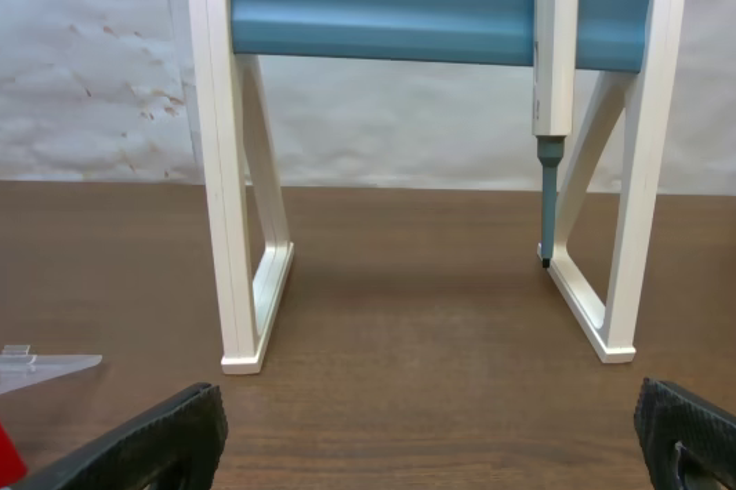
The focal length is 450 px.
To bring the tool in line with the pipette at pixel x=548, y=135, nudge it right.
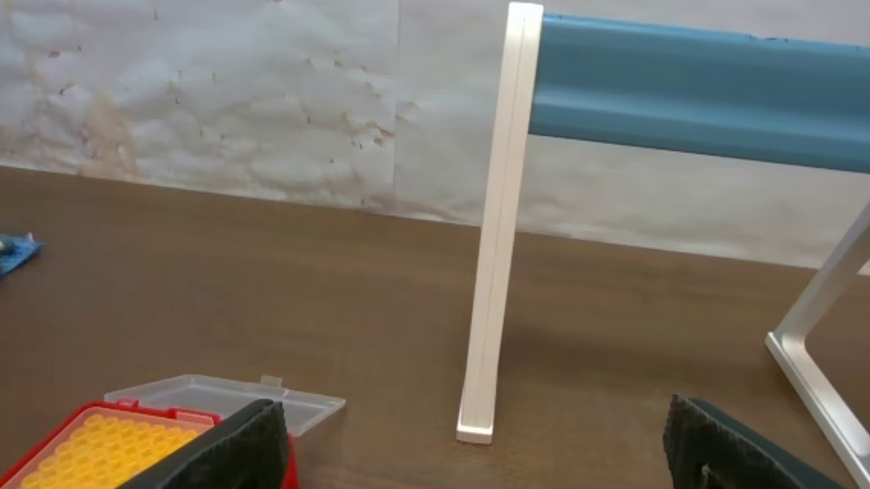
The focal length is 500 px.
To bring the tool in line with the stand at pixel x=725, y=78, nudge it right.
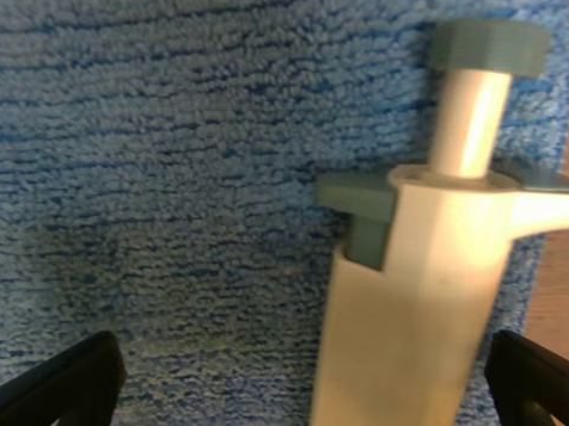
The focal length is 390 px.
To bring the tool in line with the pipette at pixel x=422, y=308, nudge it right.
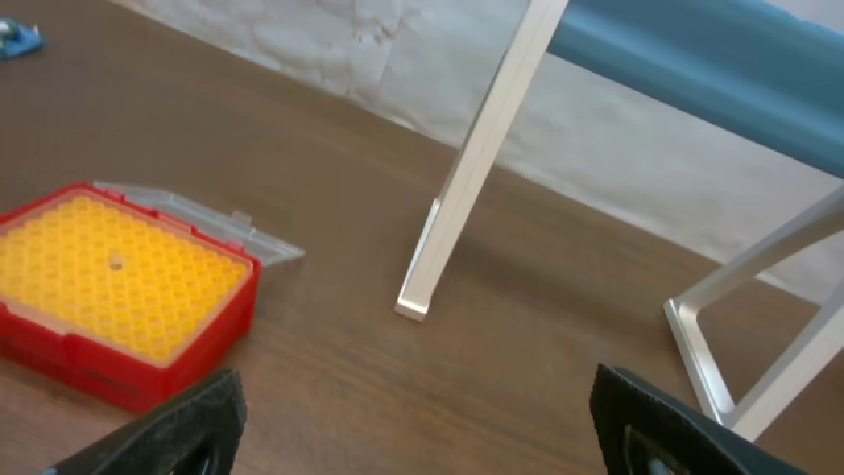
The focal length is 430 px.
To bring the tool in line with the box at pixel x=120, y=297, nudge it left.
